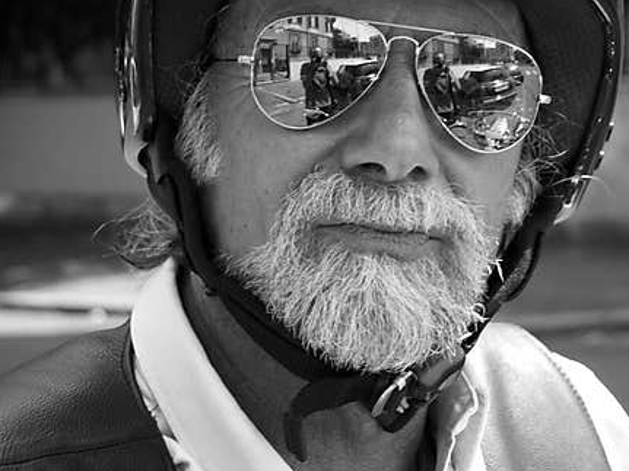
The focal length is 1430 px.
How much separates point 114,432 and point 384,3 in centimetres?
65

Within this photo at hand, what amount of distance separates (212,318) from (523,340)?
44 centimetres

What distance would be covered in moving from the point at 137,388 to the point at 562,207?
0.82 meters

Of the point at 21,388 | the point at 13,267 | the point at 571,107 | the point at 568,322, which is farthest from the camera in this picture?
the point at 13,267

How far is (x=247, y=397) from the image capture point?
173cm

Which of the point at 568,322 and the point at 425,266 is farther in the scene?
the point at 568,322

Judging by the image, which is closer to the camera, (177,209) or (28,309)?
(177,209)

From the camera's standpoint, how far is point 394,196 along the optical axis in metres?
1.68

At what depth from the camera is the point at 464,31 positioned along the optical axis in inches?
71.5

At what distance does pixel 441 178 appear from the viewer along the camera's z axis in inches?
68.5

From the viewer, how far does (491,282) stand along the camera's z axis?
198cm

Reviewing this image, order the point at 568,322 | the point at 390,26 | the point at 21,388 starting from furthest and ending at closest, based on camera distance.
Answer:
the point at 568,322 → the point at 390,26 → the point at 21,388

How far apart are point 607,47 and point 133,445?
0.97 metres

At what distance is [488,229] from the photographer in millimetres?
1827

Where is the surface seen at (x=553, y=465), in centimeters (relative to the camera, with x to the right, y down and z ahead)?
(29, 28, 173)

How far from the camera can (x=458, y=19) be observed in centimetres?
183

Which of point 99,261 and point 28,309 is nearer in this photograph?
point 28,309

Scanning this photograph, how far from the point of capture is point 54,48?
63.3ft

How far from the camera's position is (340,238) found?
1.69 metres

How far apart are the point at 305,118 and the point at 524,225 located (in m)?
0.47

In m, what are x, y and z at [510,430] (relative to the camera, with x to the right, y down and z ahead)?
(0.24, 0.24, 1.76)

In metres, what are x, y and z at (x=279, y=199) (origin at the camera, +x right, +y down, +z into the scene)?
(-0.04, -0.04, 1.73)

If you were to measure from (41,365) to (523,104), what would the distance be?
0.71m
